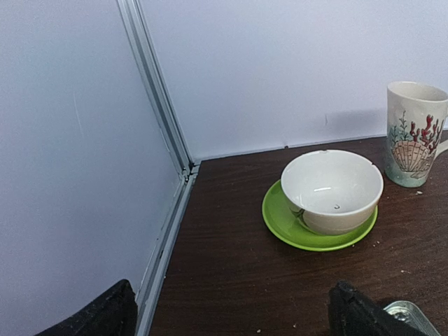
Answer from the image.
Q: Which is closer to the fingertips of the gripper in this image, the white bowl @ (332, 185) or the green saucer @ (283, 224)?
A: green saucer
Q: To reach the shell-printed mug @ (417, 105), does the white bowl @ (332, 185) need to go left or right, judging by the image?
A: right
